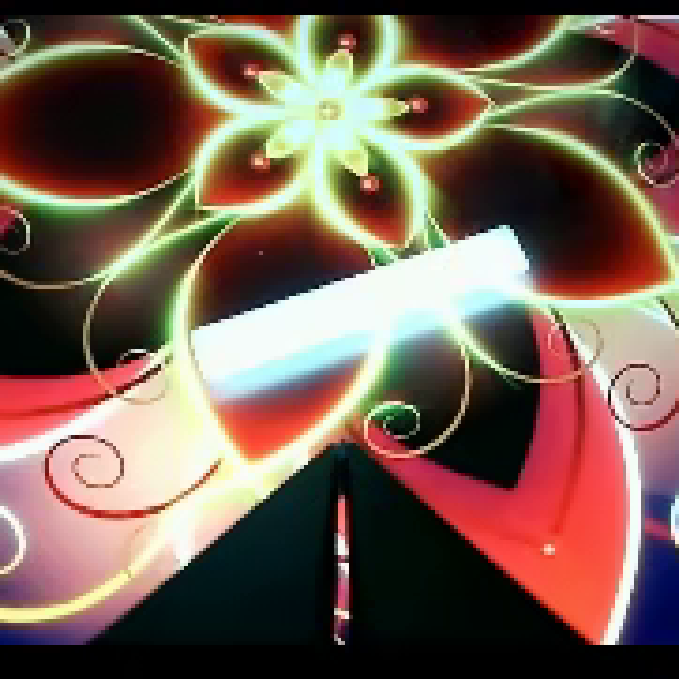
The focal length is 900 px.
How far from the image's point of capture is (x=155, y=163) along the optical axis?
0.706 ft

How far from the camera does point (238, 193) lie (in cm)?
21.8

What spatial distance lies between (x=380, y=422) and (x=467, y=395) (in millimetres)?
21

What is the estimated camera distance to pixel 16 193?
20.7cm

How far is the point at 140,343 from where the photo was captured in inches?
7.97

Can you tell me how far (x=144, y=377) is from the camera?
20.0cm

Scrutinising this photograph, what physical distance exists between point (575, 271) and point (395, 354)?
0.05m

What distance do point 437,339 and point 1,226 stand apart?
4.09 inches

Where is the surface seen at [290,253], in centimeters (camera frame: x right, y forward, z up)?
(-1.2, 21.3, 2.0)

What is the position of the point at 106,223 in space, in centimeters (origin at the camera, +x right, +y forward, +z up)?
(-5.4, 20.9, 2.7)

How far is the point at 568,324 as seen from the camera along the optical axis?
21.7 cm

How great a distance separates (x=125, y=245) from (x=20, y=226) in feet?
0.08

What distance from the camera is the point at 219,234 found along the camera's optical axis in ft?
0.70

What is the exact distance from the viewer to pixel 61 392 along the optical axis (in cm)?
19.7

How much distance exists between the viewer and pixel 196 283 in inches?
8.17

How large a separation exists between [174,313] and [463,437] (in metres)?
0.07

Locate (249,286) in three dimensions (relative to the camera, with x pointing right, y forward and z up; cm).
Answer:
(-2.1, 20.9, 1.2)

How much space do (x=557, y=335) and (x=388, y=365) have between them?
0.04m
